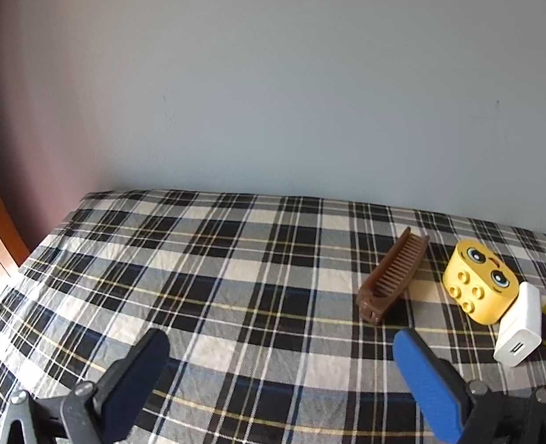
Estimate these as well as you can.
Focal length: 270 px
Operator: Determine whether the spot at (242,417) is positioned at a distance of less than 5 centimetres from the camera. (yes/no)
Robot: no
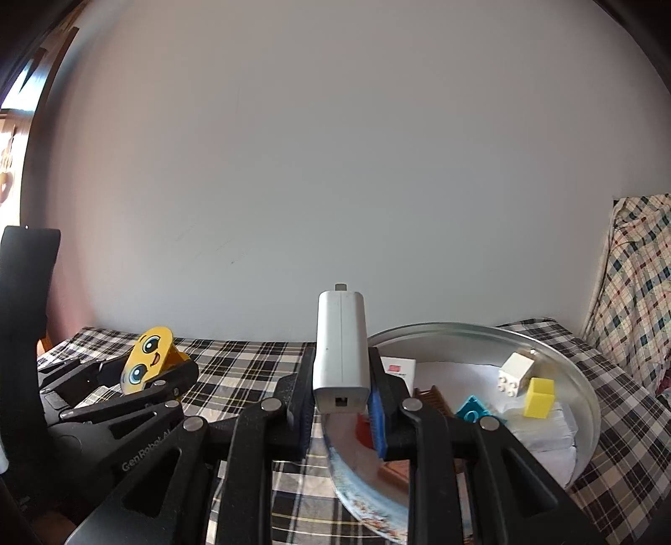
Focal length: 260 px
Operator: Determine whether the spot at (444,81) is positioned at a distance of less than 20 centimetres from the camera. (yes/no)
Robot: no
